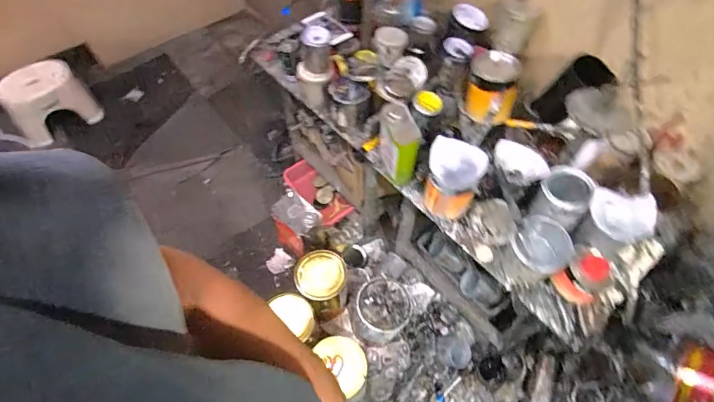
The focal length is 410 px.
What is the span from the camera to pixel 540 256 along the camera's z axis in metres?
0.823

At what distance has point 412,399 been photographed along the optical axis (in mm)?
1294

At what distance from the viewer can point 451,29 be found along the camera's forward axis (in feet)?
3.625

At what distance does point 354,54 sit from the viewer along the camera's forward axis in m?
1.158

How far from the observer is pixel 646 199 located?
792 millimetres

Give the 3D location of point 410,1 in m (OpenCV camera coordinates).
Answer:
(0.157, -0.583, 1.194)

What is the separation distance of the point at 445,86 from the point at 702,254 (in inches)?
29.47

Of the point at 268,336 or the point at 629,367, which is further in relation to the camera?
the point at 629,367

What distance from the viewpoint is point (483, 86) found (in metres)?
0.976

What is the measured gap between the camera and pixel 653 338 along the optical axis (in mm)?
1011

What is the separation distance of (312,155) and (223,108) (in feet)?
2.215

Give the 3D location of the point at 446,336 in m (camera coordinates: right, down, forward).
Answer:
(0.311, 0.469, 1.416)

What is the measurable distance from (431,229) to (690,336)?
71.0 cm

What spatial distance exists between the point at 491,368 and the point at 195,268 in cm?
113.7

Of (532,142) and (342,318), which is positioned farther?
(342,318)

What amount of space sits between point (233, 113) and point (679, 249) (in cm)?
184.2

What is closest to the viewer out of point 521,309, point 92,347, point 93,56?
point 92,347

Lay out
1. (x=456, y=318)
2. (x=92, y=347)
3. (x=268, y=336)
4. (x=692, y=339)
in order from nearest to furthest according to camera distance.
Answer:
1. (x=92, y=347)
2. (x=268, y=336)
3. (x=692, y=339)
4. (x=456, y=318)

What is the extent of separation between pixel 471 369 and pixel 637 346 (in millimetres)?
462

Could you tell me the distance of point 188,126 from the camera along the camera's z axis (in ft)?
6.539

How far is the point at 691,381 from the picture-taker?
0.820 meters

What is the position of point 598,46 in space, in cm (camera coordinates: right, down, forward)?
(59.6, -38.1, 100.8)

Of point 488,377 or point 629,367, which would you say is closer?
point 629,367
